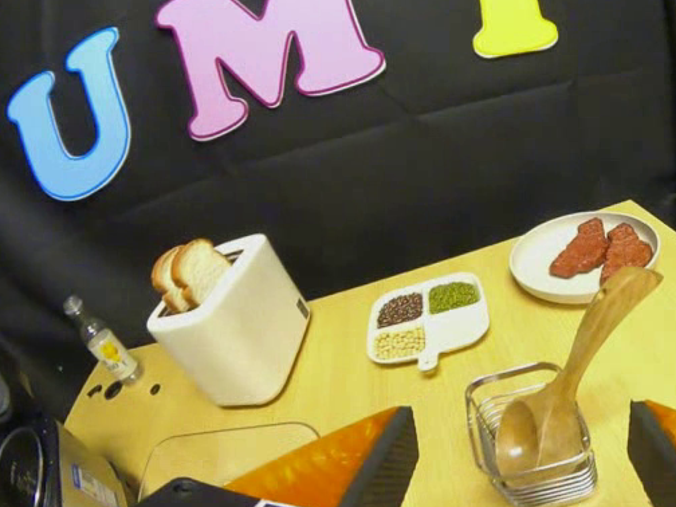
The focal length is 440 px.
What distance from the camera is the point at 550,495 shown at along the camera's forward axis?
0.237m

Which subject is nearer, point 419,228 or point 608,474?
point 608,474

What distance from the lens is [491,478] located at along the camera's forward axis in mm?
245

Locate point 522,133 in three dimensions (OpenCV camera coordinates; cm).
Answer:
(32.6, -25.1, 70.4)

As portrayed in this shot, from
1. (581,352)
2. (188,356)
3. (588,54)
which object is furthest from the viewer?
(588,54)

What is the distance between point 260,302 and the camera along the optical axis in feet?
1.852

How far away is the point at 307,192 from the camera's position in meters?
0.749

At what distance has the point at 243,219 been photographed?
0.768 meters

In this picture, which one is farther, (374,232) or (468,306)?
(374,232)

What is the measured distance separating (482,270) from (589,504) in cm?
41.4

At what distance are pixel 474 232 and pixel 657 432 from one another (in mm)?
723

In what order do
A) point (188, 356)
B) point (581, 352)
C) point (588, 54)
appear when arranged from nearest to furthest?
point (581, 352) < point (188, 356) < point (588, 54)

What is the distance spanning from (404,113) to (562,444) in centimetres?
62.5

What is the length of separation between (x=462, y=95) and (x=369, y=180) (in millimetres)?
232

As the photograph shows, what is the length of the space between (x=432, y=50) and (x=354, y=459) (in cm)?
71.5

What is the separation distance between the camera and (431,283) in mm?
603

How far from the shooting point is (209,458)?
479 mm

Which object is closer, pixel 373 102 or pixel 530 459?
pixel 530 459

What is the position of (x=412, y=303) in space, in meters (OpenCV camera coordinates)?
(0.099, 0.078, 0.580)

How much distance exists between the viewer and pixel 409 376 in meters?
0.472

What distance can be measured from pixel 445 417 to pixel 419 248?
1.470 feet

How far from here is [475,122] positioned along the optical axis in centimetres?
69.8

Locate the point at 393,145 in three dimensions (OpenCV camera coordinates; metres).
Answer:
(0.089, -0.208, 0.716)
